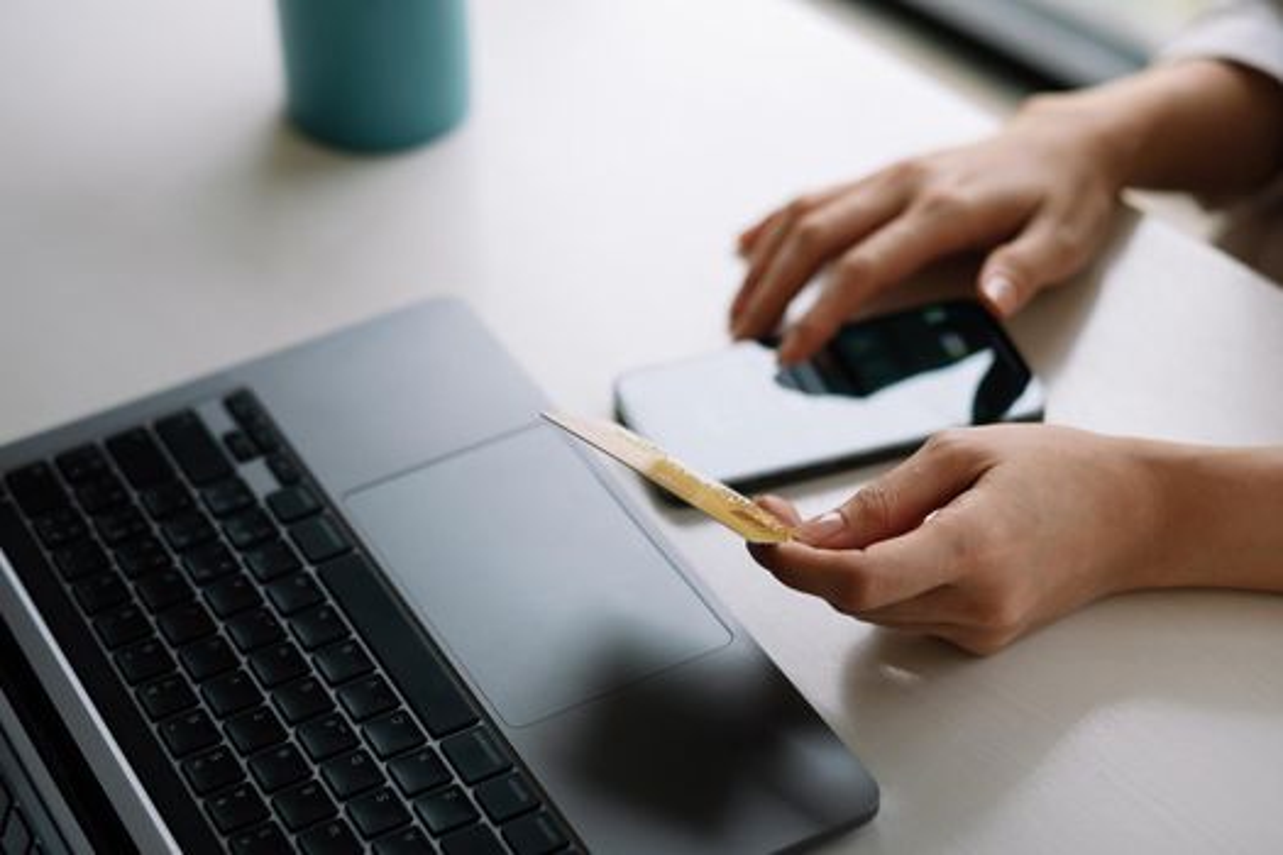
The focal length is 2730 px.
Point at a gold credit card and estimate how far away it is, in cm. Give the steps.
Location: (675, 477)
Endpoints: (543, 414), (790, 538)
Size in pixels = √((790 − 543)² + (538 − 414)²) = 276 px
Actual size ≈ 8.0 cm
Depth = focal length × actual size / size in pixels = 2730 × 8.0 / 276 = 79.1 cm
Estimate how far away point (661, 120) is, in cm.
108.4
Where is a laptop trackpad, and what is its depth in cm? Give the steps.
Location: (533, 572)
Endpoints: (377, 484), (685, 660)
Size in pixels = √((685 − 377)² + (660 − 484)²) = 355 px
Actual size ≈ 11.1 cm
Depth = focal length × actual size / size in pixels = 2730 × 11.1 / 355 = 85.4 cm
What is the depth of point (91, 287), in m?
0.99
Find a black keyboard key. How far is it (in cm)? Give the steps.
Location: (399, 646)
Endpoints: (338, 560), (460, 729)
Size in pixels = √((460 − 338)² + (729 − 560)²) = 208 px
Actual size ≈ 6.3 cm
Depth = focal length × actual size / size in pixels = 2730 × 6.3 / 208 = 82.7 cm
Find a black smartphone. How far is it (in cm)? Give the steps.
Location: (832, 394)
Endpoints: (626, 423), (1027, 365)
Size in pixels = √((1027 − 626)² + (423 − 365)²) = 405 px
Actual size ≈ 13.6 cm
Depth = focal length × actual size / size in pixels = 2730 × 13.6 / 405 = 91.7 cm
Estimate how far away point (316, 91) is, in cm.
105.6
